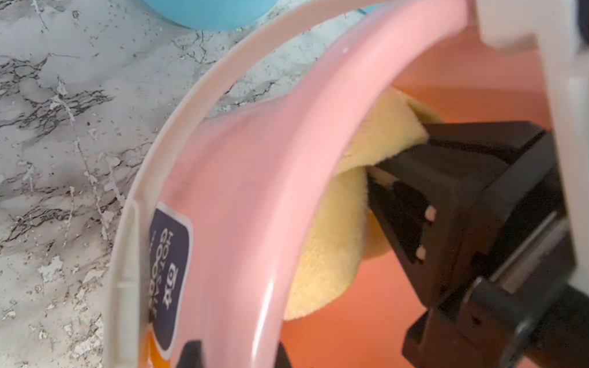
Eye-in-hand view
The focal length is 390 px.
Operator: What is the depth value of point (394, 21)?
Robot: I'd say 0.093 metres.
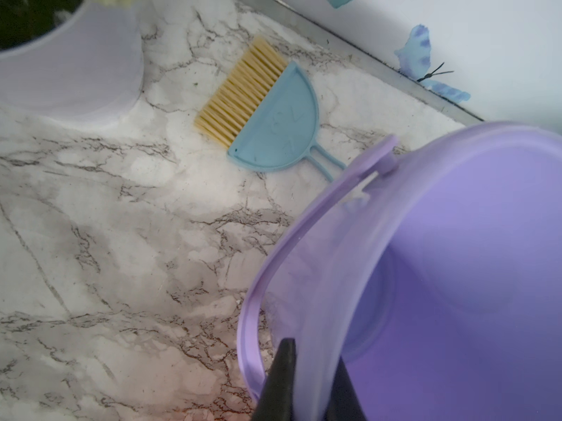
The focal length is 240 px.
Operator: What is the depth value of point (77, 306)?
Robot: I'd say 0.211 metres.
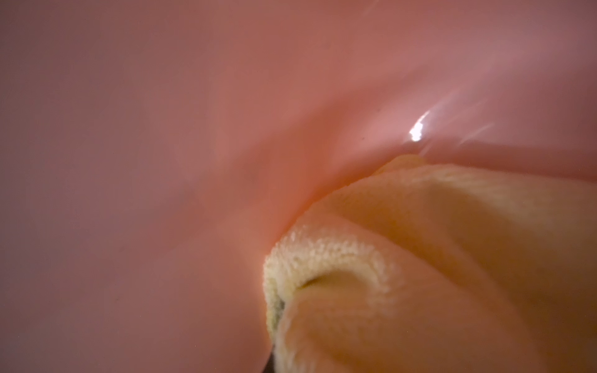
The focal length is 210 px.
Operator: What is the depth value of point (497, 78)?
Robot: I'd say 0.058 metres.
